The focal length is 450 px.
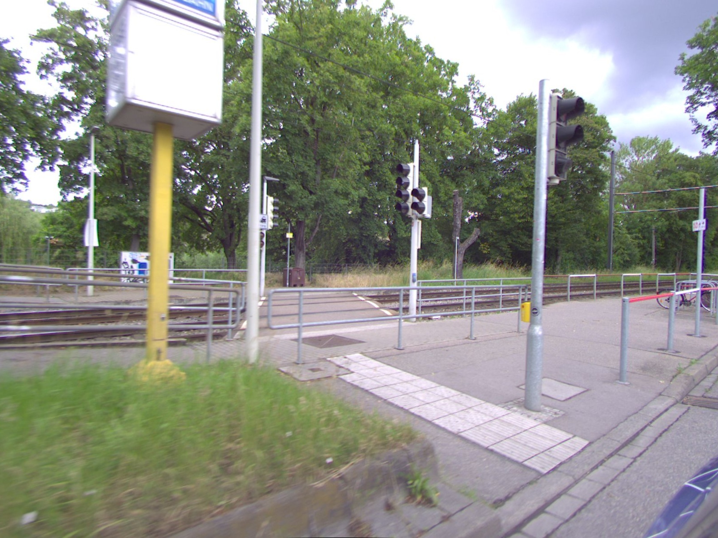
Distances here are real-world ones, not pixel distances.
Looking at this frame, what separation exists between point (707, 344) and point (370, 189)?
20.0 m

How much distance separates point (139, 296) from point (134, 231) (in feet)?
17.2

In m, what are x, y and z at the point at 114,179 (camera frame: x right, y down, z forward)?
(-10.45, -3.70, 18.57)

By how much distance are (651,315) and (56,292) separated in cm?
1849

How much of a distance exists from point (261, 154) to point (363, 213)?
24.8 metres

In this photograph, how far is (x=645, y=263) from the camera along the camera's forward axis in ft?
171

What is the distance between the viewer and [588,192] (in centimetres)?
3598

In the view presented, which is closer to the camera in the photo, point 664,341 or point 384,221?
point 664,341

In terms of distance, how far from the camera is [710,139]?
85.3 ft

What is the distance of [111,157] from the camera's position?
18.0 meters

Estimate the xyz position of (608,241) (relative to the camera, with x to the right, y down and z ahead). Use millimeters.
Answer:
(23463, -2501, 42991)

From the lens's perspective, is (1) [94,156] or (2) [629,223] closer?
(1) [94,156]

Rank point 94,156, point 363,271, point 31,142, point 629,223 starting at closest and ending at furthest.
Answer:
point 31,142
point 94,156
point 363,271
point 629,223

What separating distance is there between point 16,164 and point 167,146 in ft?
57.0

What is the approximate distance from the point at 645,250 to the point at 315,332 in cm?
5345

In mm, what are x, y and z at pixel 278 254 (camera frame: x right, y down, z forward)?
(-10359, -1766, 56686)

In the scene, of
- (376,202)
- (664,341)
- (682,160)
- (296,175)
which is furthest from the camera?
(682,160)

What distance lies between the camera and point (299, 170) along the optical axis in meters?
19.5

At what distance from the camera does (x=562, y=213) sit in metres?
33.1

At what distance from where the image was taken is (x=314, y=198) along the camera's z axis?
19998 mm

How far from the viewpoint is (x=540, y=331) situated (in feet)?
29.5

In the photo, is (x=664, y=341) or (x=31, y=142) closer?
(x=664, y=341)

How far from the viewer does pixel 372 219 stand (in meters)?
29.7
